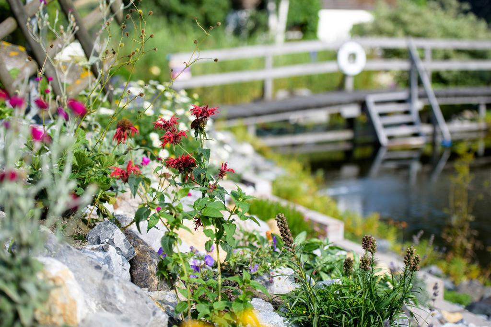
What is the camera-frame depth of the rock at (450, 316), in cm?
303.7
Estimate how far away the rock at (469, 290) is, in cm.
393.0
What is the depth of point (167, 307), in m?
2.066
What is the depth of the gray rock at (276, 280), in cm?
261.9
